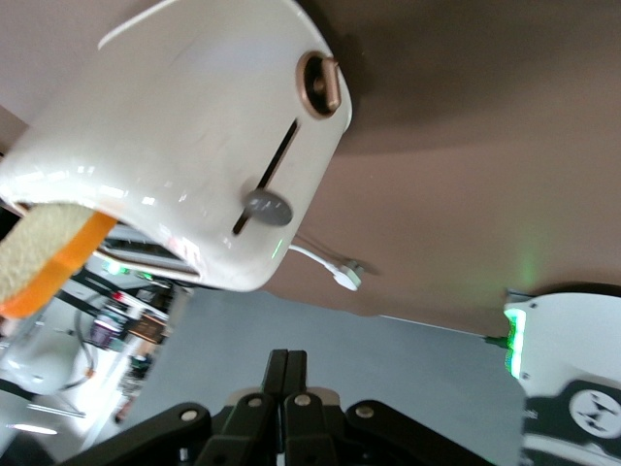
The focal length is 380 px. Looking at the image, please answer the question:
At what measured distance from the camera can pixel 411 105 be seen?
0.266 metres

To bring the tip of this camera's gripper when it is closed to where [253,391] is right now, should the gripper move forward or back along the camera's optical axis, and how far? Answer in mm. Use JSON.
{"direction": "back", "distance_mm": 40}

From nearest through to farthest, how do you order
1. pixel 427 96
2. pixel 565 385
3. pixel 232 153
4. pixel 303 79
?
pixel 232 153 → pixel 303 79 → pixel 427 96 → pixel 565 385

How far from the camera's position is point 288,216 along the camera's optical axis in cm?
17.9

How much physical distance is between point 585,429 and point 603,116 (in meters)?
0.265

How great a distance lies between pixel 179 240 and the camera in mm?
180

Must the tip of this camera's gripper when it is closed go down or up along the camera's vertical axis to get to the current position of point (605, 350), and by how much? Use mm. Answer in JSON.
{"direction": "down", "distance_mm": 55}

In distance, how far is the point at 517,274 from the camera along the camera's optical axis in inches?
16.08

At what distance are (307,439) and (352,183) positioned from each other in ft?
1.032

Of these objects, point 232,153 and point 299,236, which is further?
point 299,236

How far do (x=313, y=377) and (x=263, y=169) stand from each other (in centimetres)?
130.8

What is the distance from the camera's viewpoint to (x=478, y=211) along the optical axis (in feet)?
1.120

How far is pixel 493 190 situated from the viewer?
0.310m

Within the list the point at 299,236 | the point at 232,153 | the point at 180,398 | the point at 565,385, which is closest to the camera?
the point at 232,153

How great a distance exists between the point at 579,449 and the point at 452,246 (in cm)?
20.8

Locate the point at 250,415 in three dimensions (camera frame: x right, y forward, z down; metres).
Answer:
(-0.017, 0.101, 0.049)

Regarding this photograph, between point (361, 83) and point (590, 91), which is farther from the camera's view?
point (361, 83)

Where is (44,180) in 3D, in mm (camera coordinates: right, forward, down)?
(-144, 197, -29)

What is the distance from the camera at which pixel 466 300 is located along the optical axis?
52.2 centimetres

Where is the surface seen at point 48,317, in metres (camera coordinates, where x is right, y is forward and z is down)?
(-0.596, 0.827, 0.188)

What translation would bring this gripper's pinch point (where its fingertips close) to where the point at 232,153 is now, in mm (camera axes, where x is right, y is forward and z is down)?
(-30, 26, -92)

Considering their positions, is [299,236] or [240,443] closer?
[240,443]

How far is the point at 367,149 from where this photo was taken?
32.5 cm

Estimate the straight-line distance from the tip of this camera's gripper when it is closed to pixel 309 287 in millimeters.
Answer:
584

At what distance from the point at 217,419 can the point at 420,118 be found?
0.795ft

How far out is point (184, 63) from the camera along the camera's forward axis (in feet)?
0.598

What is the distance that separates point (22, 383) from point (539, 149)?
998 millimetres
